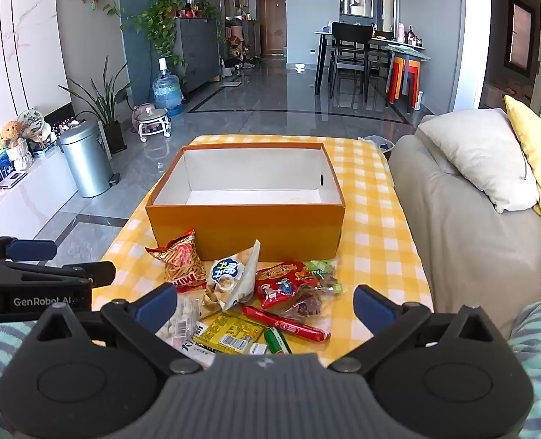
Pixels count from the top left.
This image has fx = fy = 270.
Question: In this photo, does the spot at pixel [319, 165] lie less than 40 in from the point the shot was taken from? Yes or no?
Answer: yes

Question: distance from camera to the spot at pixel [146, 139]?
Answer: 76.9 in

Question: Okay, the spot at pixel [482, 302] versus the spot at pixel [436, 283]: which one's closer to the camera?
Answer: the spot at pixel [482, 302]

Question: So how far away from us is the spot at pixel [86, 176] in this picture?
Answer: 50.7 in

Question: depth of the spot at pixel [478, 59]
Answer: 58.7 in

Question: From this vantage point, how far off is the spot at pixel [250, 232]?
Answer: 16.1 in

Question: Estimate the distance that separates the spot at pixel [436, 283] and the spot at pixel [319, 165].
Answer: 15.1 in

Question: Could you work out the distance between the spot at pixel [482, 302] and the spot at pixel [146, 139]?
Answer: 87.4 in

